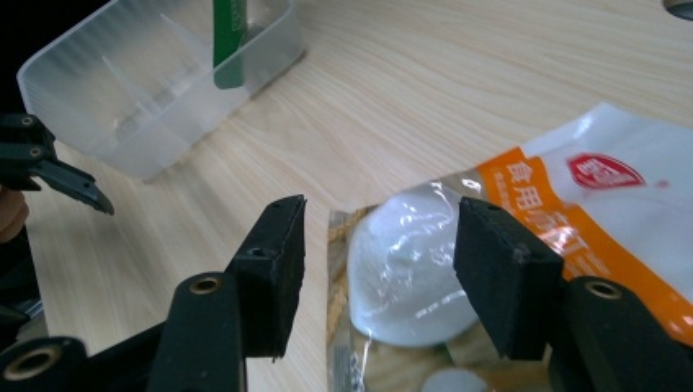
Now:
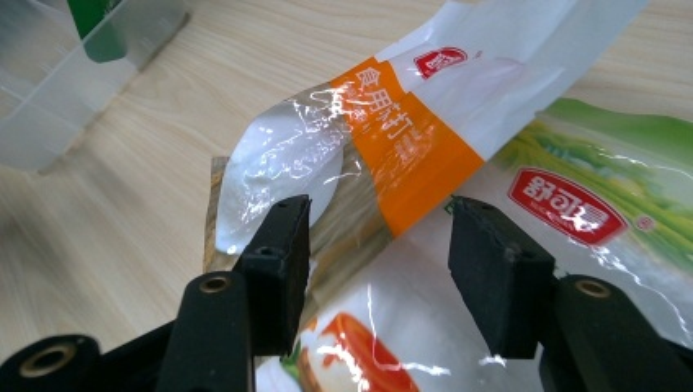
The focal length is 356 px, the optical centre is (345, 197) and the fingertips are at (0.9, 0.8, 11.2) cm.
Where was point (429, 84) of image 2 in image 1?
[600, 202]
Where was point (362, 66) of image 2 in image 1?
[509, 156]
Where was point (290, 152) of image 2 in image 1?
[437, 238]
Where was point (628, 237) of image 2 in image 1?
out of view
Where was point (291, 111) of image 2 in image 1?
[436, 193]
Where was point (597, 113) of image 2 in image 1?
out of view
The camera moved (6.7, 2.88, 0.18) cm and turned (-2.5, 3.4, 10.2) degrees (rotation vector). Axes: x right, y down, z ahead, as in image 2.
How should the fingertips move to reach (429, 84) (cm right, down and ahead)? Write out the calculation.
Match in image 1: (600, 202)
Lens distortion: small
With the camera's turn undone = (600, 202) rotated by (2.5, -3.4, -10.2) degrees = (566, 145)
Disparity in x = 566 - 429 = 137 px
Pixels from centre = 566 - 345 = 221 px
Depth = (focal length * move right - pixels from centre * move ahead) / disparity = (356 * 6.7 - 221 * 0.18) / 137 = (2385.2 - 39.78) / 137 = 2345.42 / 137 = 17.1 cm
Right of the camera = (x - centre x) * depth / focal length = (429 - 345) * 17.1 / 356 = 4.0 cm
Down from the camera = (y - centre y) * depth / focal length = (84 - 197) * 17.1 / 356 = -5.4 cm
Offset = (right, down, depth) - fingertips = (4.0, -5.4, 17.1) - (0.9, 0.8, 11.2) = (3.1, -6.2, 5.9) cm
Is that point where the fingertips would close? no
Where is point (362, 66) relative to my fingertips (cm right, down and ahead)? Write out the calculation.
Match in image 1: (509, 156)
Lens distortion: small
With the camera's turn undone = (509, 156) rotated by (2.5, -3.4, -10.2) degrees = (474, 115)
Disparity in x = 474 - 362 = 112 px
Pixels from centre = 474 - 345 = 129 px
Depth = (focal length * move right - pixels from centre * move ahead) / disparity = (356 * 6.7 - 129 * 0.18) / 112 = (2385.2 - 23.22) / 112 = 2361.98 / 112 = 21.1 cm
Right of the camera = (x - centre x) * depth / focal length = (362 - 345) * 21.1 / 356 = 1.0 cm
Down from the camera = (y - centre y) * depth / focal length = (66 - 197) * 21.1 / 356 = -7.8 cm
Offset = (right, down, depth) - fingertips = (1.0, -7.8, 21.1) - (0.9, 0.8, 11.2) = (0.1, -8.6, 9.9) cm
Is that point where the fingertips would close? no
